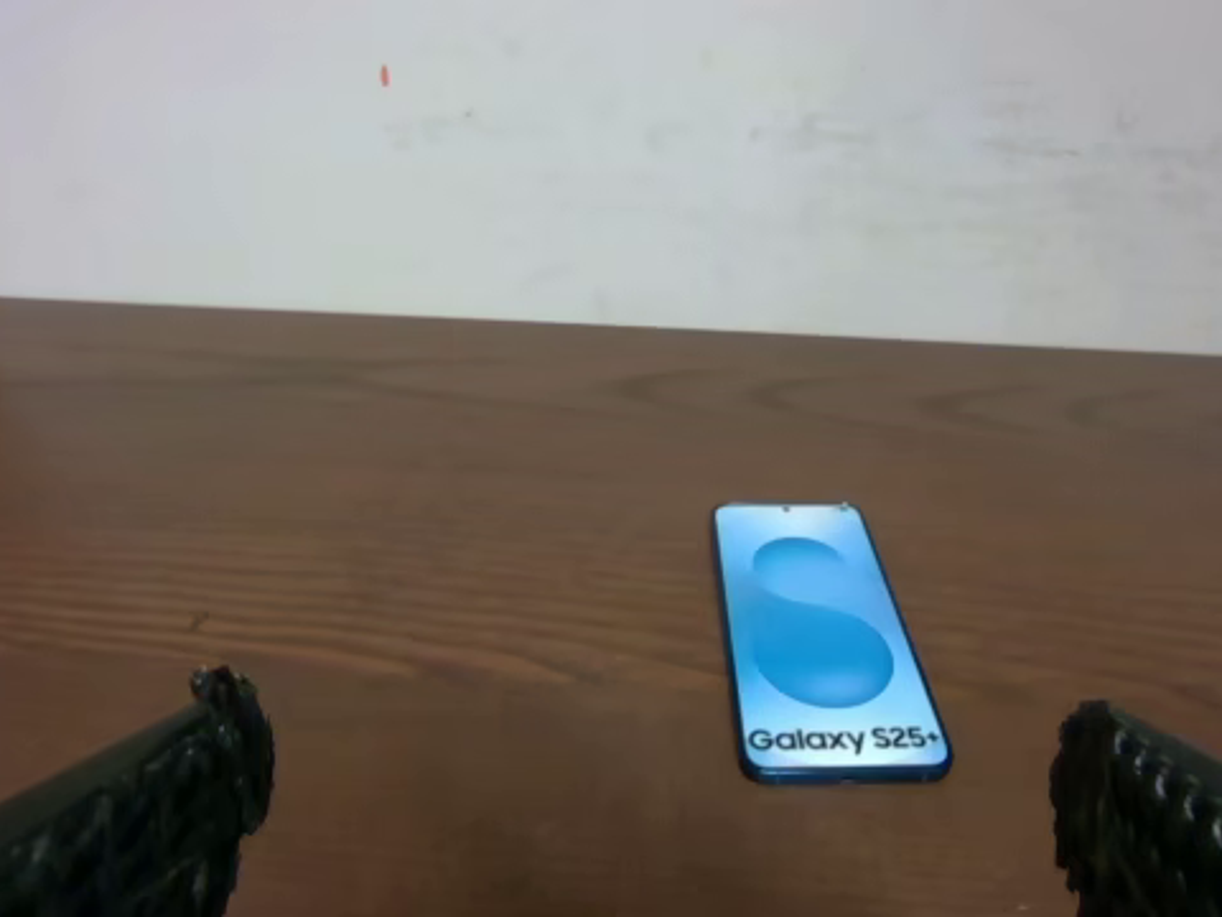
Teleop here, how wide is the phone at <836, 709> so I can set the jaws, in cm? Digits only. 7.3
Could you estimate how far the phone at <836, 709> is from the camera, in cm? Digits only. 30.2
